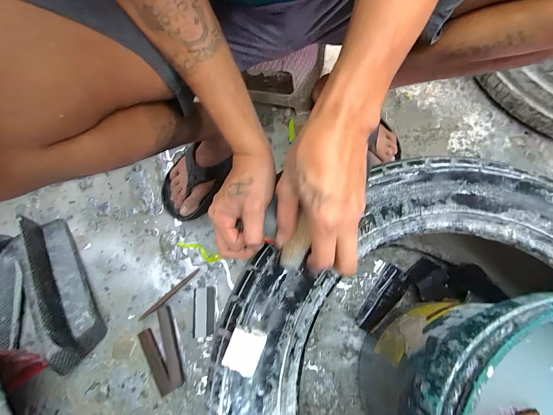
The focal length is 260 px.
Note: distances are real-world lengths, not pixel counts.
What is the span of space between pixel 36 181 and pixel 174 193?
0.320m

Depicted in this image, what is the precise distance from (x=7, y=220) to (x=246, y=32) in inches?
24.74

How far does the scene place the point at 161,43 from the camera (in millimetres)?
255

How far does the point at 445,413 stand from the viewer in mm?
202

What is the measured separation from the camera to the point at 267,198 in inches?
11.00

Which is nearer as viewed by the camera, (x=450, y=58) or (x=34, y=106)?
(x=34, y=106)

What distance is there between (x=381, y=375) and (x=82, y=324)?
525mm

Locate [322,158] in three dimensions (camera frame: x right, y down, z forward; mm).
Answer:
(37, -40, 214)

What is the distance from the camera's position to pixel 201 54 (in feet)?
0.840

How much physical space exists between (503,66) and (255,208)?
14.64 inches

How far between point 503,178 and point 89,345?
0.727 metres

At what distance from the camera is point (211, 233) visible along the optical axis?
549 millimetres

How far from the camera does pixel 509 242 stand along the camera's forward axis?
342 millimetres

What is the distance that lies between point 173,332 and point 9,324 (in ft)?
1.057

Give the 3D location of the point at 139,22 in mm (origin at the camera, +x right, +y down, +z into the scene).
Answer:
(-127, -171, 245)

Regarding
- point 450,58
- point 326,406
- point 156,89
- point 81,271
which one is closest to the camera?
point 156,89

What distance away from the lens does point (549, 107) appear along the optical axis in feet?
1.766

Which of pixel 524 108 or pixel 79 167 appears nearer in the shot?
pixel 79 167

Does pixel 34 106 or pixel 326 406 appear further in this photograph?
pixel 326 406

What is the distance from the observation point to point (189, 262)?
542 millimetres

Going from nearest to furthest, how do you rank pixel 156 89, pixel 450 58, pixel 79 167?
1. pixel 79 167
2. pixel 156 89
3. pixel 450 58

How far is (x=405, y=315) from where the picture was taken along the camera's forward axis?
1.316 ft

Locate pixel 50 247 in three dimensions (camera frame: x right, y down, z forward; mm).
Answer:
(-457, 81, 534)
